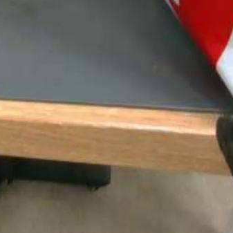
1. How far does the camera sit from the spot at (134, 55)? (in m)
Looks like 0.260 meters.
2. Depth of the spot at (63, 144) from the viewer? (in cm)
The spot at (63, 144) sits about 21.4 centimeters away.
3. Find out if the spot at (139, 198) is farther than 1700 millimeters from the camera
no
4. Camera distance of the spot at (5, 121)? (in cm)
20.6 centimeters, roughly.
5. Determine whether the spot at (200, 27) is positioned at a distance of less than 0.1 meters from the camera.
no
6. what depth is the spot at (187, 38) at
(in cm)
Somewhere near 28.3 centimeters.
